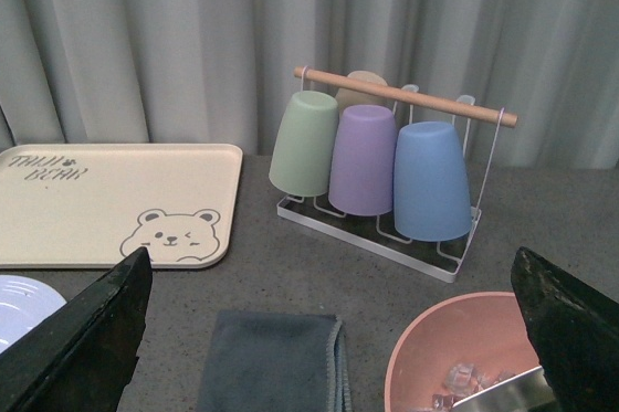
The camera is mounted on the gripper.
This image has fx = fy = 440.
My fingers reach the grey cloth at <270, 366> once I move 2.3cm to the left, 27.3cm down and 16.1cm forward.
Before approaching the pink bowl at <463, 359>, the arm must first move 12.9cm to the right and 23.5cm down.
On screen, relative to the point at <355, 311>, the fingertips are higher.
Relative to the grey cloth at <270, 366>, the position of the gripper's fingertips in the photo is higher.
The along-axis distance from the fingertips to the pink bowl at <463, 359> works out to 14.1cm.
